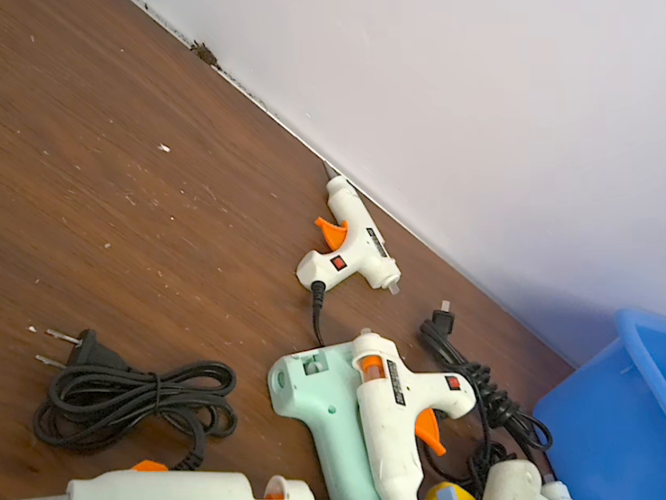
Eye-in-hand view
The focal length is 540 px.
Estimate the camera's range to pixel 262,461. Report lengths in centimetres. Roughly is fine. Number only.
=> 30
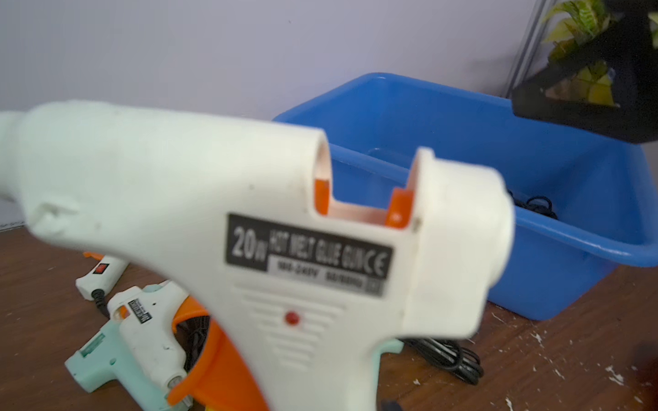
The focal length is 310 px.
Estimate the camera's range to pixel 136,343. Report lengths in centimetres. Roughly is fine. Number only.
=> 24
